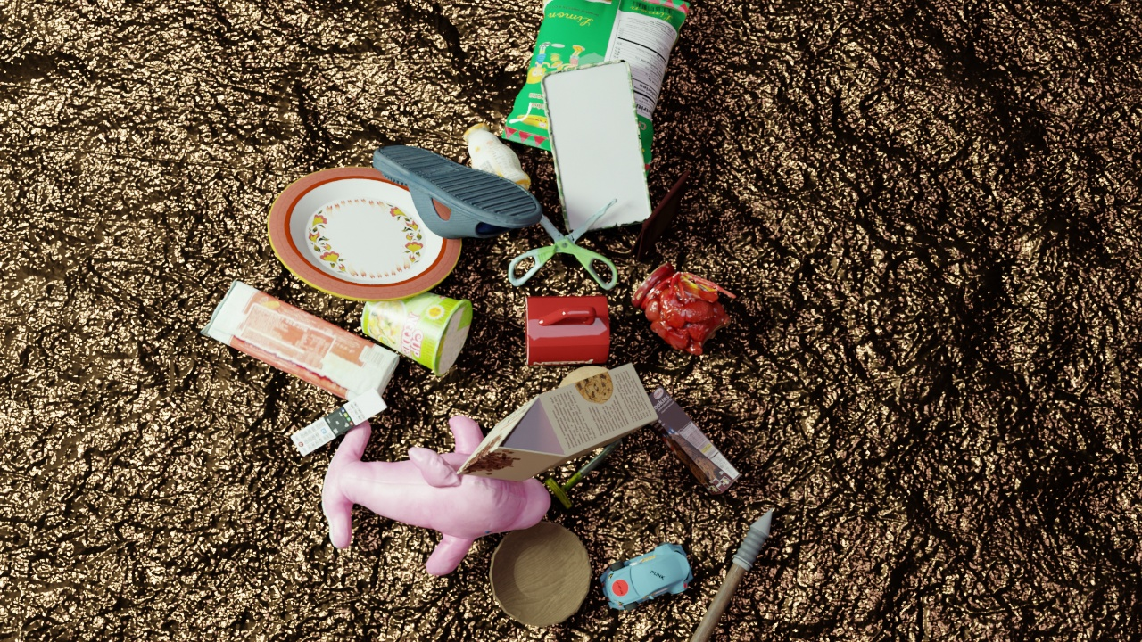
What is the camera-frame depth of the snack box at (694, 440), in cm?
99.1
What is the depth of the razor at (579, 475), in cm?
99.1
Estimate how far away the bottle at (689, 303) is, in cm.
100.7
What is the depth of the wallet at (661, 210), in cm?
102.5
